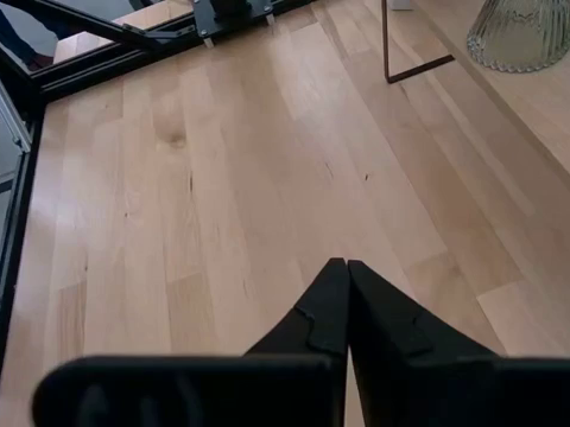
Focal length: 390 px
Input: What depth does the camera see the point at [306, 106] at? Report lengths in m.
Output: 0.503 metres
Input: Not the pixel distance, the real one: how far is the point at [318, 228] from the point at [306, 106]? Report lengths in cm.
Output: 18.6 centimetres
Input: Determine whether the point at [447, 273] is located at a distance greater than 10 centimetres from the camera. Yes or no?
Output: Yes
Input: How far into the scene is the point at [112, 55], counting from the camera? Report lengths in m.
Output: 0.660 metres
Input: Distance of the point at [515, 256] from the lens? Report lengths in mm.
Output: 332 millimetres
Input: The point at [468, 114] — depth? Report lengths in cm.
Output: 42.8 centimetres
